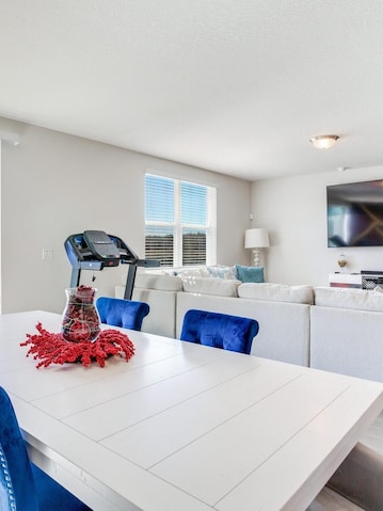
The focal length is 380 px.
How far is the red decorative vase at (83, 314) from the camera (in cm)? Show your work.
Edge pixels: (81, 285), (81, 342)
True span ~ 23.3 cm
Span in pixels = 342 - 285 = 57 px
Depth = focal length * true span / span in pixels = 380 * 23.3 / 57 = 155.3 cm
